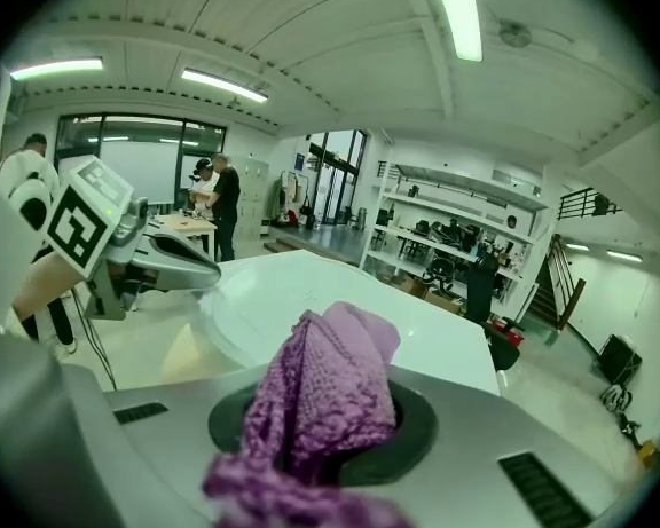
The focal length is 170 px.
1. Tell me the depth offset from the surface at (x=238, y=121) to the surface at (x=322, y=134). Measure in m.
Looks like 2.12 metres.
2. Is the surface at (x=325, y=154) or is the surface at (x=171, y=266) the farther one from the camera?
Looks like the surface at (x=325, y=154).
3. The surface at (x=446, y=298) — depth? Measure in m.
It's roughly 1.76 metres from the lens.
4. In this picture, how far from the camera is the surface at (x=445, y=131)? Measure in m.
Around 1.94 metres.
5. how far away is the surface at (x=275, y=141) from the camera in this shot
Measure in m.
Looks like 3.83 metres.
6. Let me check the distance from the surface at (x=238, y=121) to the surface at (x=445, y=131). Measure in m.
They're about 3.98 metres apart.
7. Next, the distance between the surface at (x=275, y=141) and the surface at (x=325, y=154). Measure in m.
roughly 2.18 metres
